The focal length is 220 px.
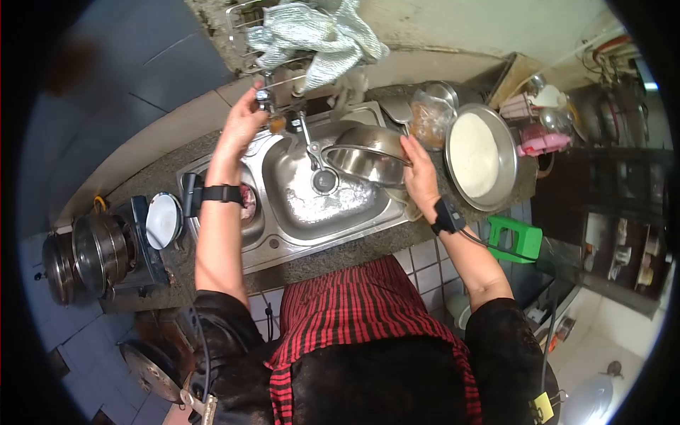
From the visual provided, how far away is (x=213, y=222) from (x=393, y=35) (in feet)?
1.735

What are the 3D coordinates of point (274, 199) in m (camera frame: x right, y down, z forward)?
(-0.279, -0.049, 0.794)

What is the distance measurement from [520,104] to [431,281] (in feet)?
4.735

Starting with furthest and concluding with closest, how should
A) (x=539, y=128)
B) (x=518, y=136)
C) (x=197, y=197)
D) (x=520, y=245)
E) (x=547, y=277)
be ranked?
(x=547, y=277) → (x=520, y=245) → (x=518, y=136) → (x=539, y=128) → (x=197, y=197)

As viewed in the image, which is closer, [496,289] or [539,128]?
[496,289]

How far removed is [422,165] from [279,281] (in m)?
0.591

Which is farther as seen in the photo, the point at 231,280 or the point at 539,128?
the point at 539,128

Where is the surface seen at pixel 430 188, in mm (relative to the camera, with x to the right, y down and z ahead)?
(169, -50, 427)

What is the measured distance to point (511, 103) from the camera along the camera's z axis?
56.9cm

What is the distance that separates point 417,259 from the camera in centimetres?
154.8

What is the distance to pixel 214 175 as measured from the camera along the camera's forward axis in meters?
0.278

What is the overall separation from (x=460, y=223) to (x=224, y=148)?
414 millimetres

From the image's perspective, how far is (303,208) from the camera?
866mm

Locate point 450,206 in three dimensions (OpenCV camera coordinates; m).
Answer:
(0.187, -0.011, 0.368)

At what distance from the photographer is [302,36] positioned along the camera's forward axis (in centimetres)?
18.7

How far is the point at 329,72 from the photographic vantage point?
8.63 inches

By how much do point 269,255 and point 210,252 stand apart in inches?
16.24

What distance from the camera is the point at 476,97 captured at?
75.3 centimetres

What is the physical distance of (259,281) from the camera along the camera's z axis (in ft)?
2.240

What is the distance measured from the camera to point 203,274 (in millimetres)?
269

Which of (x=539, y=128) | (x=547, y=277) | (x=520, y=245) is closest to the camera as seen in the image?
(x=539, y=128)

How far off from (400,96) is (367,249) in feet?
1.838

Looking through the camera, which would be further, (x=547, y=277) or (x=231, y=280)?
(x=547, y=277)
